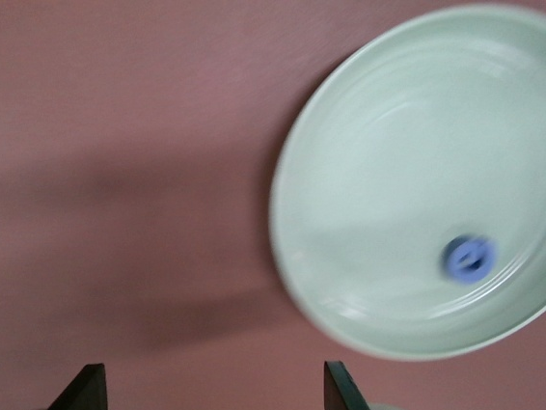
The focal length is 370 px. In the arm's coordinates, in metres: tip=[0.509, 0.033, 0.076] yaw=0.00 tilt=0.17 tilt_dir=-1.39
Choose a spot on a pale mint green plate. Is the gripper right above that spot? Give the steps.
Pale mint green plate: at (414, 151)
Where the gripper would land: (217, 289)
Offset right in the image ≈ 0.118 m
Offset up in the image ≈ 0.087 m
Image right, in the arm's axes = (cos(yaw), sin(yaw)) = (cos(0.00), sin(0.00)) = (1.000, 0.000)
Image up, in the arm's axes = (-sin(yaw), cos(yaw)) = (0.000, 1.000)
Move = offset right × image right + offset up × image up = 0.118 × (1.000, 0.000) + 0.087 × (0.000, 1.000) = (0.118, 0.087) m
New position = tip + move = (0.509, 0.033) + (0.118, 0.087) = (0.627, 0.120) m
Distance to move = √(0.118² + 0.087²) = 0.147 m
Lined up (within 0.02 m)? 0.147 ≥ 0.02, so no
